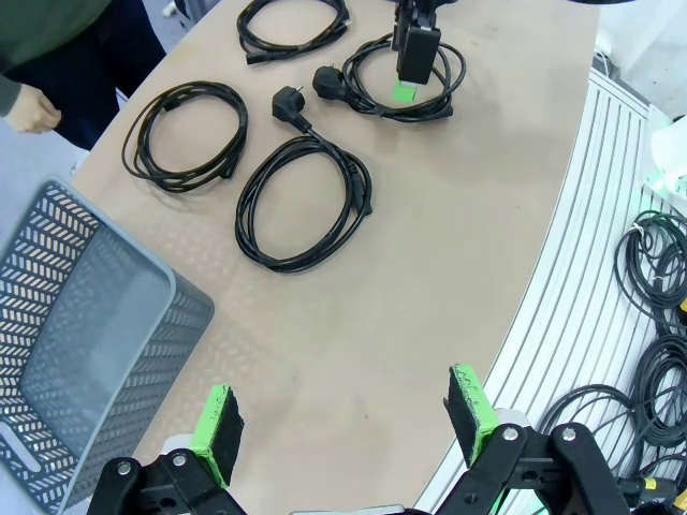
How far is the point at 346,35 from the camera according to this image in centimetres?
49.7

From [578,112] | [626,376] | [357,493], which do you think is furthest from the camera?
[626,376]

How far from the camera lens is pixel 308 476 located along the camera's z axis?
1.223ft

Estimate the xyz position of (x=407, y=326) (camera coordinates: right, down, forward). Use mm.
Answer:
(69, 69, 408)

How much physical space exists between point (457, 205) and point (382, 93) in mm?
177

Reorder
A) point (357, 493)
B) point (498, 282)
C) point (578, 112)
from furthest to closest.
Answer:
point (578, 112) > point (498, 282) > point (357, 493)

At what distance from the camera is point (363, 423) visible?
38.6cm

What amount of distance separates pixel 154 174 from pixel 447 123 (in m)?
0.372

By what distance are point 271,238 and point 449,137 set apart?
0.251 metres

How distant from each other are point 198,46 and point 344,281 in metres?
0.420

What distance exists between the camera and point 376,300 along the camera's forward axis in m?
0.414

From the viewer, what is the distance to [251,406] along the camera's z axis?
1.280 feet

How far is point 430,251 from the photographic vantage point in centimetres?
42.6

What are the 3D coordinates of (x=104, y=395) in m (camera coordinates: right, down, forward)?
(-0.286, 0.160, 0.386)

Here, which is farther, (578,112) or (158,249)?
(578,112)

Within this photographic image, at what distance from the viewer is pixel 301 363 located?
0.401m

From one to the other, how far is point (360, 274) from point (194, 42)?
1.431ft

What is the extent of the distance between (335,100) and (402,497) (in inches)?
18.96

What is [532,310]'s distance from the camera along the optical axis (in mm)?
554

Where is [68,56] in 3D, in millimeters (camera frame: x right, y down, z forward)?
(-538, -403, 543)

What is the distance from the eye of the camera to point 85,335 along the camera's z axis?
40.2 centimetres

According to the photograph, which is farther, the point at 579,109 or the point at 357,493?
the point at 579,109
